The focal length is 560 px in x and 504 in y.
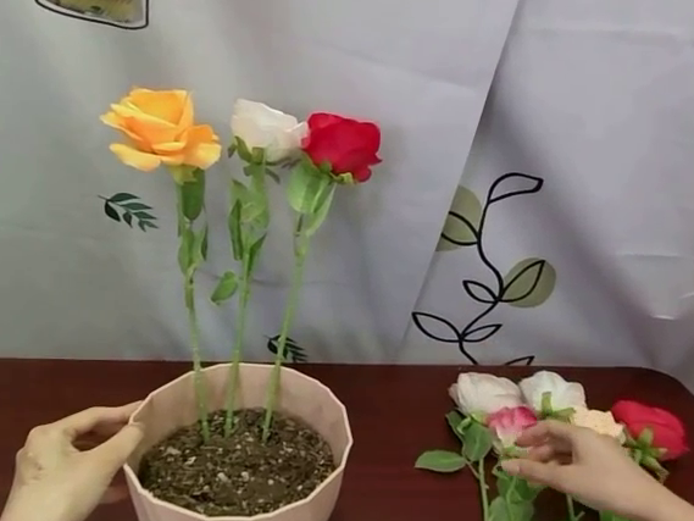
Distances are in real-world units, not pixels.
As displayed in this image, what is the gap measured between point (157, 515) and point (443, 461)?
33.0cm

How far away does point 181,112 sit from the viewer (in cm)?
41.5

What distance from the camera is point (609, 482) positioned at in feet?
1.409

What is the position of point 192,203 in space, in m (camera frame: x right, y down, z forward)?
(-0.126, -0.052, 0.454)

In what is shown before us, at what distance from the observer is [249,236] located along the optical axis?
49.3cm

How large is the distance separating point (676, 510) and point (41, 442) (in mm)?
434

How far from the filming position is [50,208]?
1.963ft

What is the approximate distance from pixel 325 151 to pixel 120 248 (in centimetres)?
29.1

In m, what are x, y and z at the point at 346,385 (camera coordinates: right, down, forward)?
(-0.001, 0.175, 0.714)

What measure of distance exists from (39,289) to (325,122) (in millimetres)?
399

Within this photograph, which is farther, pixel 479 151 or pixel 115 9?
pixel 479 151

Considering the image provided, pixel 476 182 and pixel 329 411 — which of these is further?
pixel 476 182

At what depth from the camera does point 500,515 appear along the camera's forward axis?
1.802 ft

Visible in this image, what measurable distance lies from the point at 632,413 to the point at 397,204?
36.4 cm

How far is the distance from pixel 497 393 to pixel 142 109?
0.494m

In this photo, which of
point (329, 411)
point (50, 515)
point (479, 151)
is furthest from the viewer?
point (479, 151)

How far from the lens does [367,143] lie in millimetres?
483

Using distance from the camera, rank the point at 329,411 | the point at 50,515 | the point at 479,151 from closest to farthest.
the point at 50,515
the point at 329,411
the point at 479,151

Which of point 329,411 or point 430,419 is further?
point 430,419

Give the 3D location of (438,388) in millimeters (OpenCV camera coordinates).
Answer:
(116, 180, 724)

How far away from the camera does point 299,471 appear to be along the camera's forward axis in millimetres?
460

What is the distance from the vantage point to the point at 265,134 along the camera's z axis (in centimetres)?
46.4

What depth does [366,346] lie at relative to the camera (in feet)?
2.418
